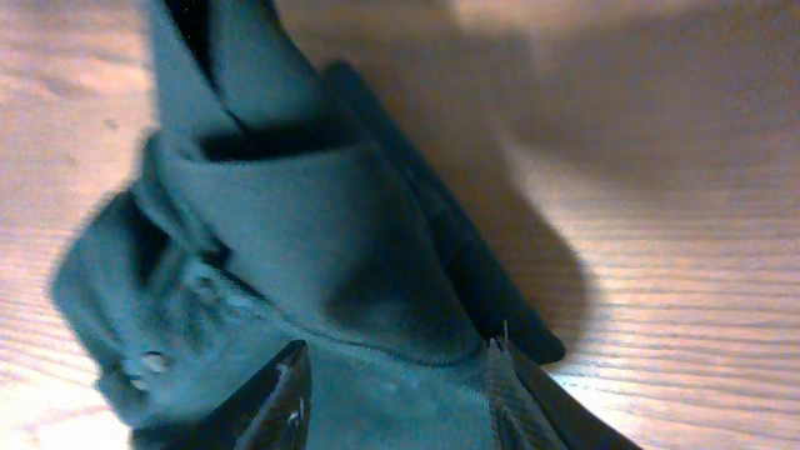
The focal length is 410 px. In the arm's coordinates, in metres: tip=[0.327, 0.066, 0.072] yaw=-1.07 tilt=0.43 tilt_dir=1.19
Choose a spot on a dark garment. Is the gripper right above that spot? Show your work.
Dark garment: pixel (284, 235)
Spot straight below the gripper: (428, 319)
Error right in the image ≈ -0.041 m
Error up in the image ≈ 0.028 m
Image right, in the arm's axes = (cos(yaw), sin(yaw)) = (cos(-1.07), sin(-1.07)) = (0.480, -0.877)
Image up, in the arm's axes = (-sin(yaw), cos(yaw)) = (0.877, 0.480)
Move = error right × image right + error up × image up = -0.041 × (0.480, -0.877) + 0.028 × (0.877, 0.480) = (0.005, 0.049) m
New position = tip + move = (0.327, 0.066) + (0.005, 0.049) = (0.332, 0.115) m
Length of the move = √(0.005² + 0.049²) = 0.049 m
Lined up (within 0.02 m)? 0.049 ≥ 0.02, so no
